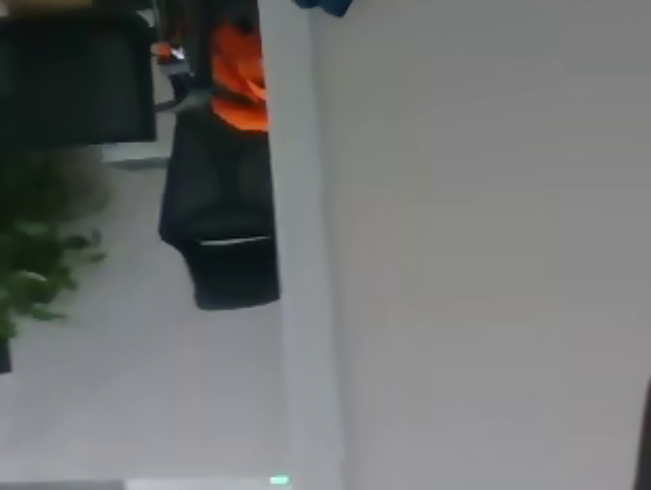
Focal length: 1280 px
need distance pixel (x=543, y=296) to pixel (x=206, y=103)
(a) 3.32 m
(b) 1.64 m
(b) 1.64 m
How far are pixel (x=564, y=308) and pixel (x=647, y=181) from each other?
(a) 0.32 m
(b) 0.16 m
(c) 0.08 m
(b) 0.16 m
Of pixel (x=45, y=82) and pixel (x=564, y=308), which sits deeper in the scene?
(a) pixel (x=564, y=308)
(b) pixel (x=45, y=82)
(b) pixel (x=45, y=82)
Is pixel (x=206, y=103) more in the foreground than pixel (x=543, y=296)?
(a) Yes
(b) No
(b) No
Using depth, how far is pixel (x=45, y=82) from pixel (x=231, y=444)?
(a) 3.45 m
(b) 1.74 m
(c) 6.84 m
(b) 1.74 m
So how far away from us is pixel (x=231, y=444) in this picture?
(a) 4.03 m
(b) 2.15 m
(a) 4.03 m
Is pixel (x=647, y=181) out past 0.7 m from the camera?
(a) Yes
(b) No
(a) Yes
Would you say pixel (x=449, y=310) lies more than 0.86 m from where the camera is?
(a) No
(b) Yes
(b) Yes
